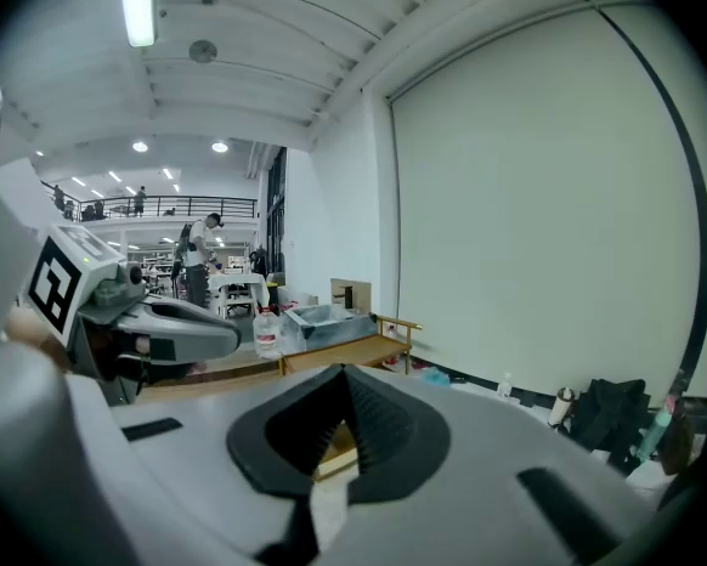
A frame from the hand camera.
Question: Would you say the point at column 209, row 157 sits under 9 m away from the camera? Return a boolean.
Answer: True

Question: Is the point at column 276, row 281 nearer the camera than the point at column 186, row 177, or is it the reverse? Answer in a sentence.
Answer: Pretty sure it's the point at column 276, row 281.

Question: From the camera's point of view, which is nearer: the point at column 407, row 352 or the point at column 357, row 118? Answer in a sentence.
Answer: The nearer one is the point at column 407, row 352.

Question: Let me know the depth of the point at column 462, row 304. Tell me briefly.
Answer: 1.0 m from the camera.

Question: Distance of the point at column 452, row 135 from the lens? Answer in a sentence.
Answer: The camera is 0.9 m from the point at column 452, row 135.

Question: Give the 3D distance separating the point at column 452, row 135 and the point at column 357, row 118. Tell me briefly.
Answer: Around 0.9 m.

